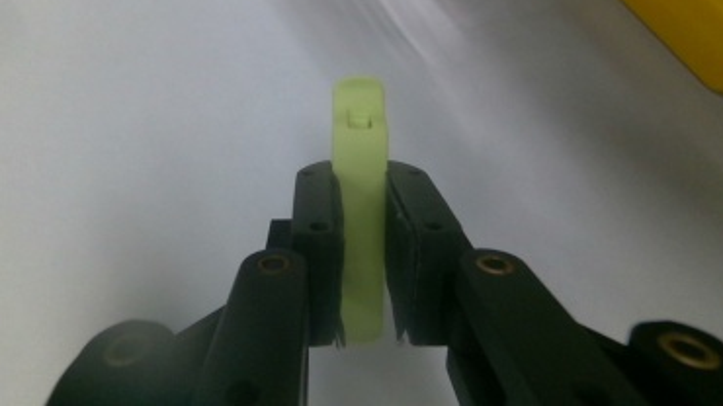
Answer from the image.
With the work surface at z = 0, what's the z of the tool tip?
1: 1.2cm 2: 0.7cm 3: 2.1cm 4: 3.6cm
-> 4: 3.6cm
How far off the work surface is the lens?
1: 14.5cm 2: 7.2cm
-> 1: 14.5cm
